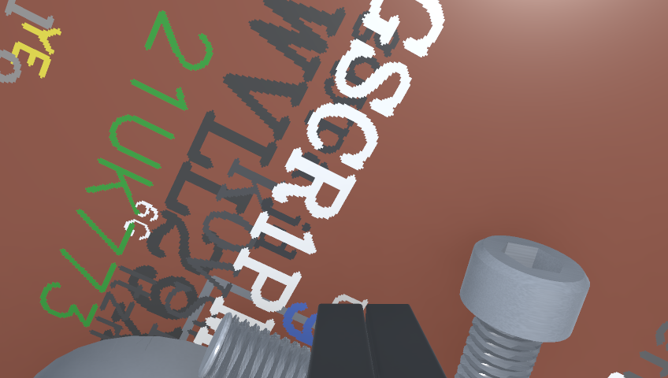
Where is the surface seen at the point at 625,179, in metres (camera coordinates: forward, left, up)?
(0.133, -0.067, 0.002)

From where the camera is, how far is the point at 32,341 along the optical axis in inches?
5.65

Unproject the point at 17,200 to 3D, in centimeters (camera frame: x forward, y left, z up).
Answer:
(13.2, 7.2, -0.3)

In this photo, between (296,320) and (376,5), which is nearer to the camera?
(376,5)

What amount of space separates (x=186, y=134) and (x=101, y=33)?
2.7 centimetres

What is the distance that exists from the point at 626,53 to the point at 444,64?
3.9 centimetres

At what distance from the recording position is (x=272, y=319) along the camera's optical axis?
0.14 meters

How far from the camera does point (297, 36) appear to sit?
0.398ft

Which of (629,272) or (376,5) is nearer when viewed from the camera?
(376,5)

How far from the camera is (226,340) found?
0.13 m

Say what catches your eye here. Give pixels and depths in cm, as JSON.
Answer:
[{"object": "bolt", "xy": [517, 305], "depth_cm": 11.6}]

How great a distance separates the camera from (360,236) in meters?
0.14

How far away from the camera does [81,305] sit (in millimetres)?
141

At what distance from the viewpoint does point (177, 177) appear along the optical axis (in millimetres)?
131

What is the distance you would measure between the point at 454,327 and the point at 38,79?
0.365ft

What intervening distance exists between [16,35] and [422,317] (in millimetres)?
111

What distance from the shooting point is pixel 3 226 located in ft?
0.44
